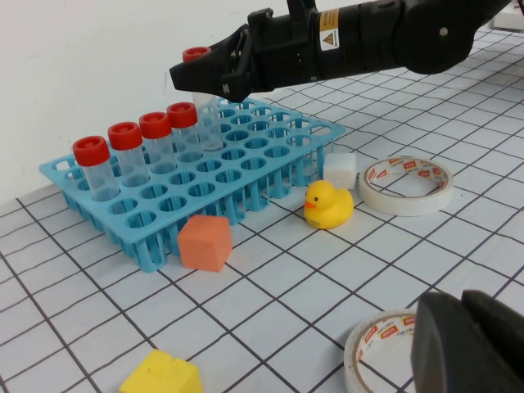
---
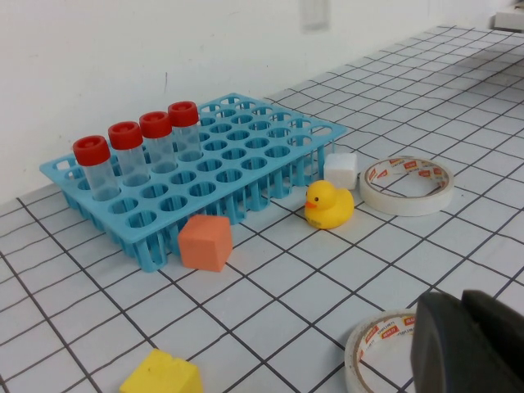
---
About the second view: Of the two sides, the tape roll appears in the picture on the right.
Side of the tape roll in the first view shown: right.
